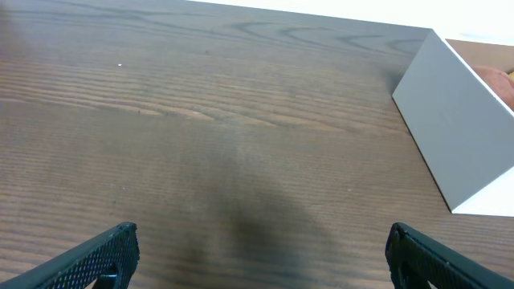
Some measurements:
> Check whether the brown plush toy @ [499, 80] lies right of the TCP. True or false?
true
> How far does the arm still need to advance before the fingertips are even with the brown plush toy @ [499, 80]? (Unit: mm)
184 millimetres
